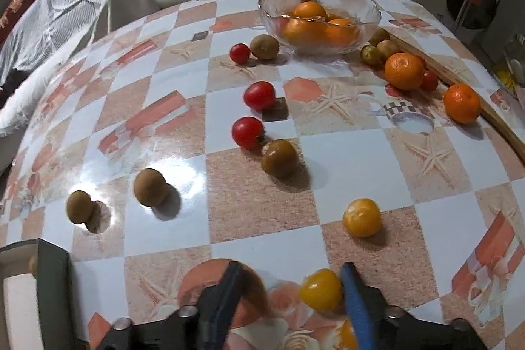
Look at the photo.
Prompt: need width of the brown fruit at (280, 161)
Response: around 2.2cm

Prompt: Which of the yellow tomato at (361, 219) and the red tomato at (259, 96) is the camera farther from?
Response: the red tomato

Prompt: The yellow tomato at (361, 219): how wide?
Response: around 2.2cm

